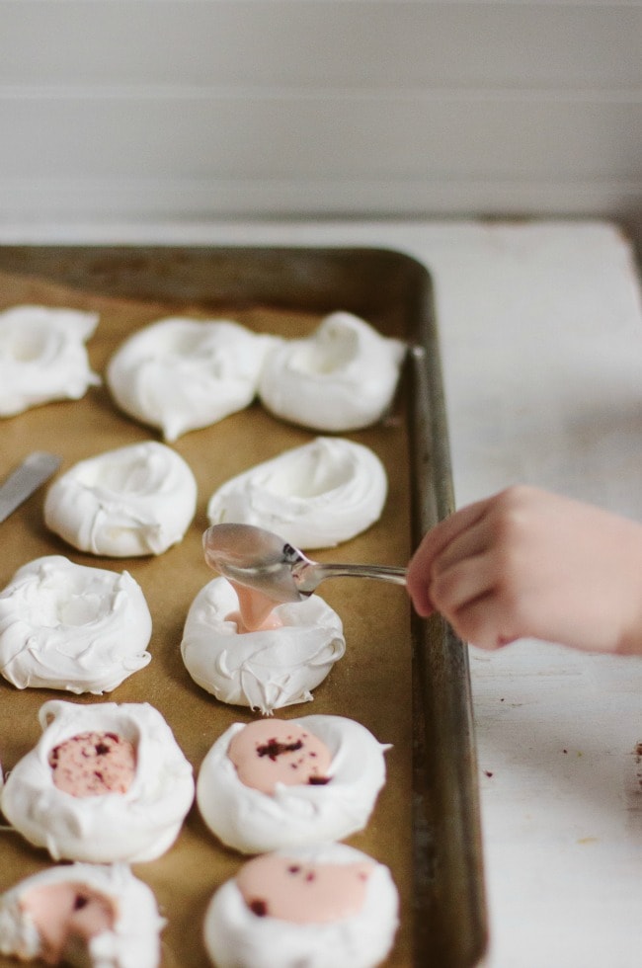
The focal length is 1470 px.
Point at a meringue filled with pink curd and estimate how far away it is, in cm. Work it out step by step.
Location: (289, 782)
Edges: (197, 800), (384, 763)
Span in pixels = √((384 − 197)² + (800 − 763)²) = 191 px
Actual span ≈ 7.9 cm
Distance = focal length × actual span / span in pixels = 1470 × 7.9 / 191 = 60.8 cm
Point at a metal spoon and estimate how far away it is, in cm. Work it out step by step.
Location: (278, 562)
Edges: (204, 548), (404, 584)
Span in pixels = √((404 − 204)² + (584 − 548)²) = 203 px
Actual span ≈ 9.2 cm
Distance = focal length × actual span / span in pixels = 1470 × 9.2 / 203 = 66.6 cm
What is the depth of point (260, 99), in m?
0.890
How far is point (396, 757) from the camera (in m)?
0.642
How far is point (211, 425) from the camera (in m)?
0.826
